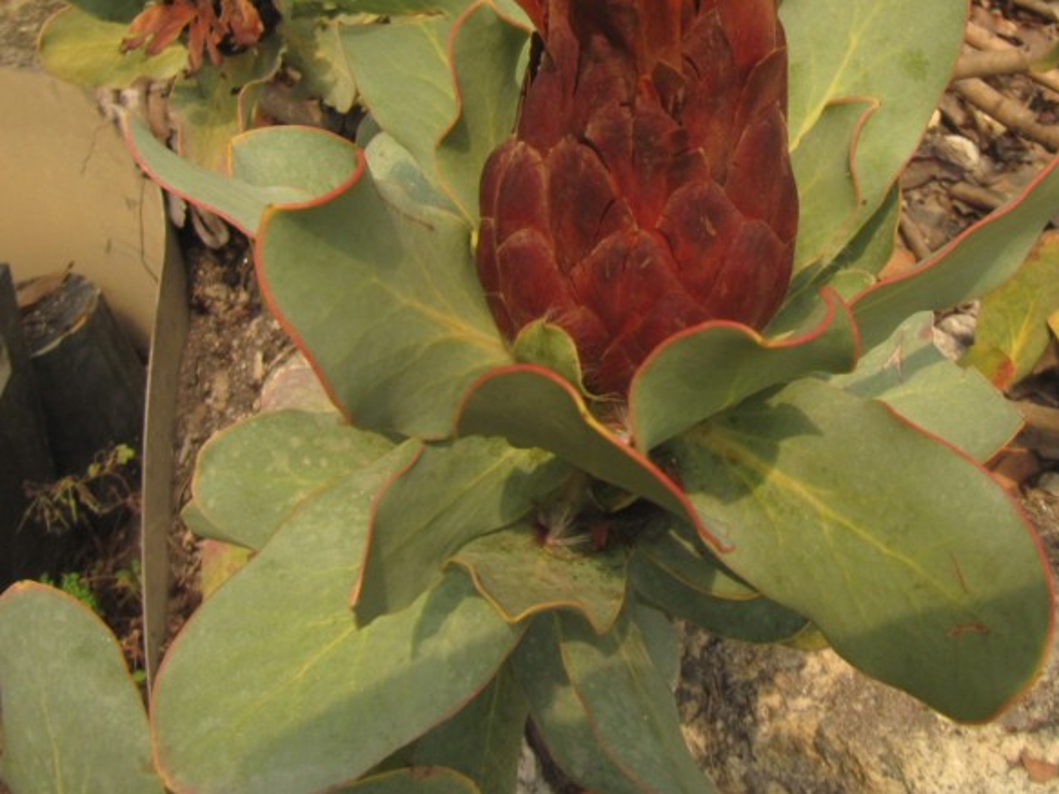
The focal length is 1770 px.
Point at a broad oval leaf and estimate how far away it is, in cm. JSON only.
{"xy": [878, 542], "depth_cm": 35.5}
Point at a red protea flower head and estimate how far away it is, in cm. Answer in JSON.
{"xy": [645, 77], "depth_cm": 34.7}
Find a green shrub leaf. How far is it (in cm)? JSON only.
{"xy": [867, 55], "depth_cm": 40.7}
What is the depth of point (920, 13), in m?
0.402
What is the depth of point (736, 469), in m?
0.381
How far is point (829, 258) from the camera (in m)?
0.394
